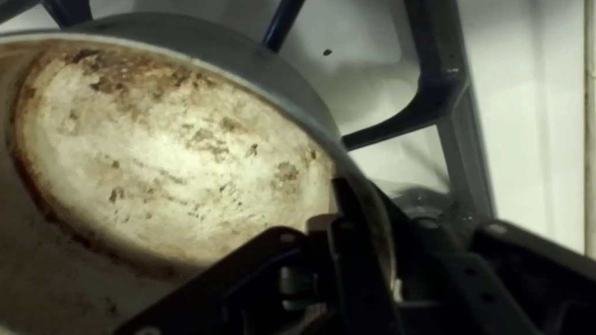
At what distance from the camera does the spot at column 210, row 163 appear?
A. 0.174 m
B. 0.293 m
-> A.
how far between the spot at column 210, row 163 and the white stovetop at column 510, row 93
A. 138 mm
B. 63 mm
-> A.
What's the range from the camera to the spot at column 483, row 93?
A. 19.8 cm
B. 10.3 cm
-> A.
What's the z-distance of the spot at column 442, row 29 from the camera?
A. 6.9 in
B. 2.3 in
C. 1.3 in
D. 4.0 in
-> A.
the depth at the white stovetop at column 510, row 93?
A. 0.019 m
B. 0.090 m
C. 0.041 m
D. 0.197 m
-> D.
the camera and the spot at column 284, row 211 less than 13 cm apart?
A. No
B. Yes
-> A.
